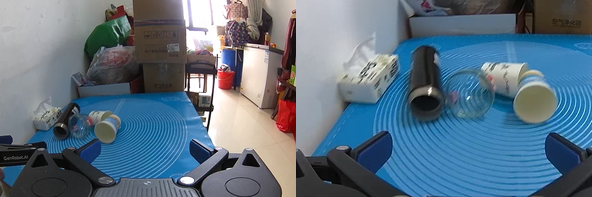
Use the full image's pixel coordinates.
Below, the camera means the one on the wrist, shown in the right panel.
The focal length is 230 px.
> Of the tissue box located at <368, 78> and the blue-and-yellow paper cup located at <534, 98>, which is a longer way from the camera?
The tissue box is further.
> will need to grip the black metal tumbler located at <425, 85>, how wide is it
56 millimetres
